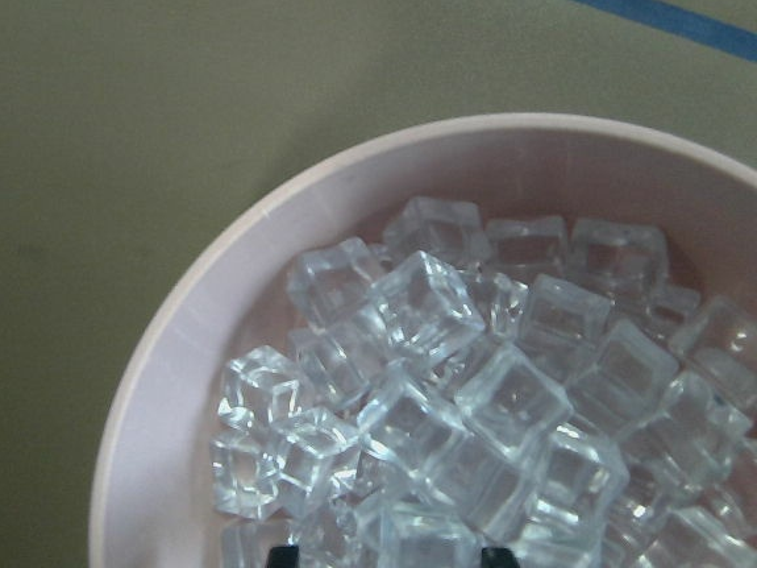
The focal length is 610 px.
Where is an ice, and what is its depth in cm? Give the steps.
Location: (512, 403)
Edges: (478, 373), (546, 437)
Size in the image = √((546 - 478)² + (437 - 373)²) = 93 px
Actual size ≈ 2.6 cm
Distance = focal length · actual size / size in the image = 610 · 2.6 / 93 = 17.1 cm
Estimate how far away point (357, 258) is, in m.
0.19
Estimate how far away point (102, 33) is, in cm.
25.0
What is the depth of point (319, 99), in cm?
24.1
